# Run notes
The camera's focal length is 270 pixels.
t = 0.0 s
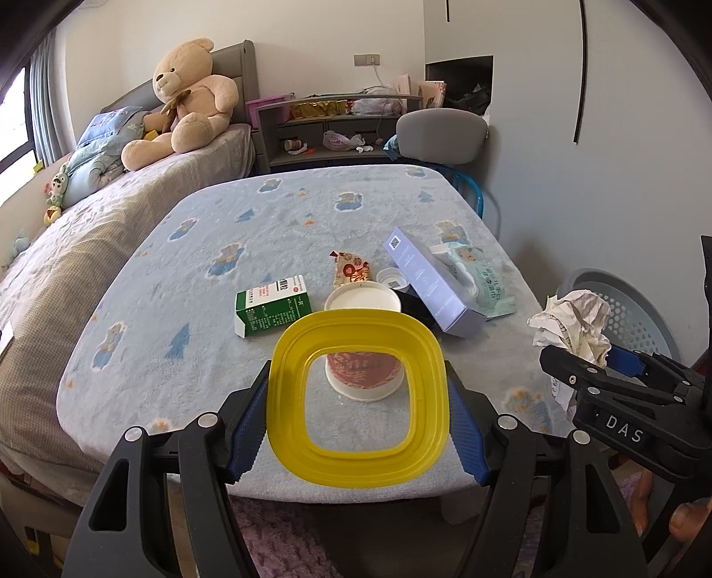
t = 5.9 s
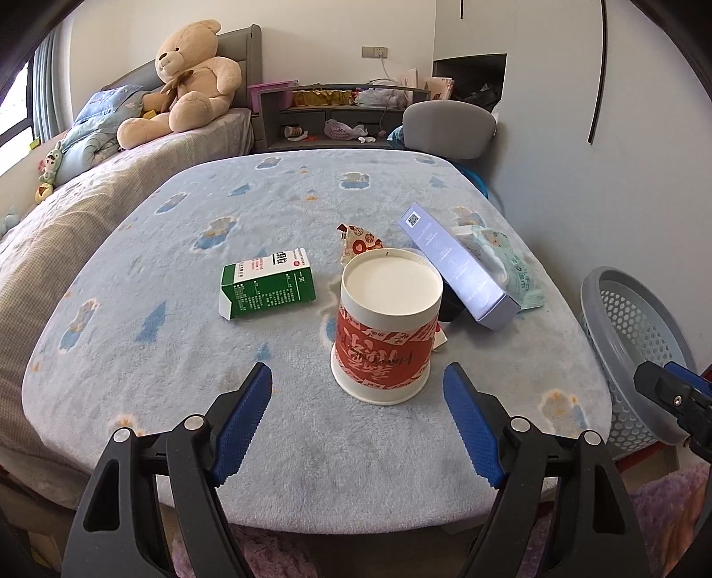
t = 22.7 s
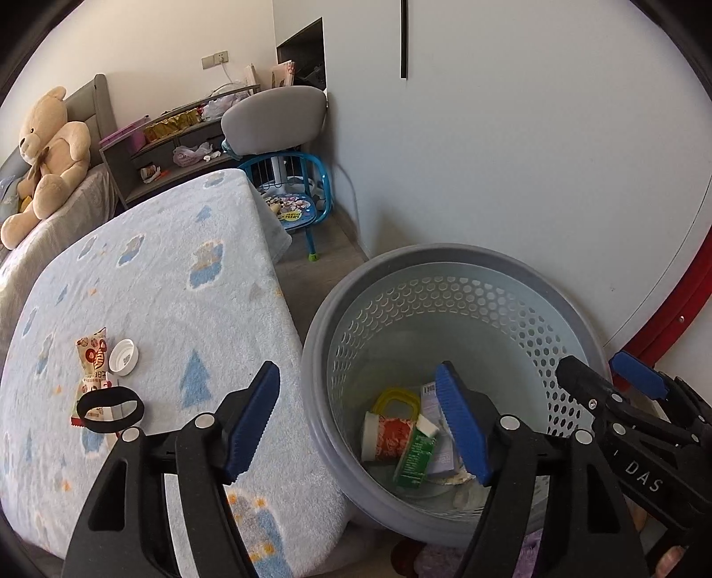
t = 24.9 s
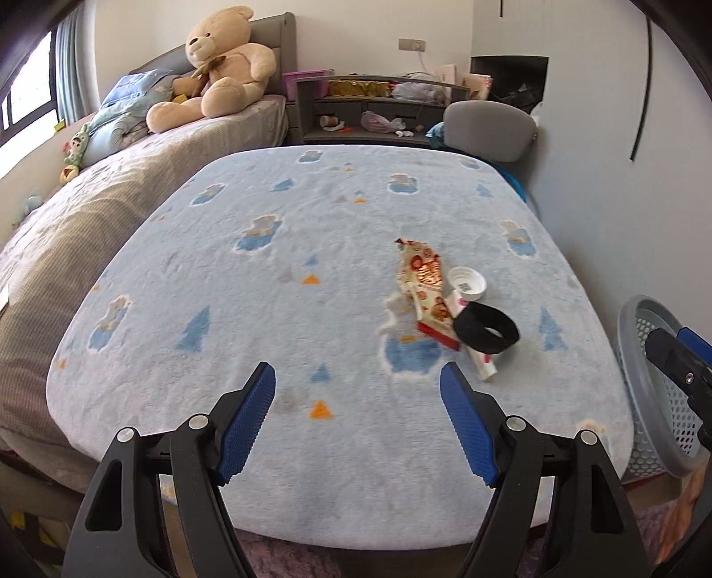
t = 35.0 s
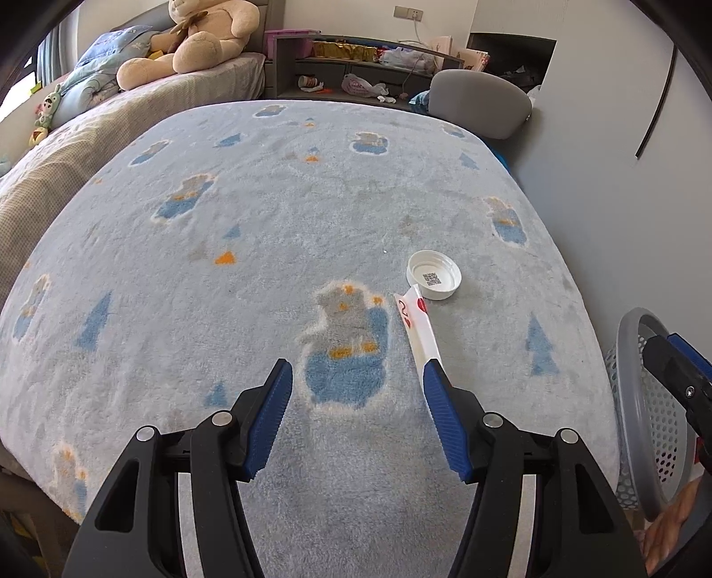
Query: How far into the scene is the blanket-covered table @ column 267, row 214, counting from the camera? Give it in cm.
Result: about 21.5 centimeters
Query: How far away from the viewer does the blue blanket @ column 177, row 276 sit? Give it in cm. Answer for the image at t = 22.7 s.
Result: about 28.0 centimeters
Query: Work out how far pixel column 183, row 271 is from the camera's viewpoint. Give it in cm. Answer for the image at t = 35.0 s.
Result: about 17.1 centimeters
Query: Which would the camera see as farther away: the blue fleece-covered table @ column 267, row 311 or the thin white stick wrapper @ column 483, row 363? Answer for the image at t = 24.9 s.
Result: the blue fleece-covered table
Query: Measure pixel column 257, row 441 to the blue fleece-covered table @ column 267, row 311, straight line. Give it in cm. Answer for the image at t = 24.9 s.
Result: about 11.6 centimeters
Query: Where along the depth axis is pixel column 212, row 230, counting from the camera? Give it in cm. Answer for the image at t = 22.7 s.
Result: about 33.7 centimeters
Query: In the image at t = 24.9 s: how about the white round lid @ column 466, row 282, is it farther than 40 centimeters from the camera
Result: no
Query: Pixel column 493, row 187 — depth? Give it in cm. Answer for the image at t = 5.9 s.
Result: about 89.3 centimeters
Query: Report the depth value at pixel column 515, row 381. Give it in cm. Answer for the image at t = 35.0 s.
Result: about 15.5 centimeters
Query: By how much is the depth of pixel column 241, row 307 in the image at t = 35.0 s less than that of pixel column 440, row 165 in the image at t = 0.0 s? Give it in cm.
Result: 80.5 centimeters
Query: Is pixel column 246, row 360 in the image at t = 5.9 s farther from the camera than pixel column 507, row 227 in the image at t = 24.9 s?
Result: no
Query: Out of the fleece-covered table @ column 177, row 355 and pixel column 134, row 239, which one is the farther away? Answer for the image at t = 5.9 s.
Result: pixel column 134, row 239
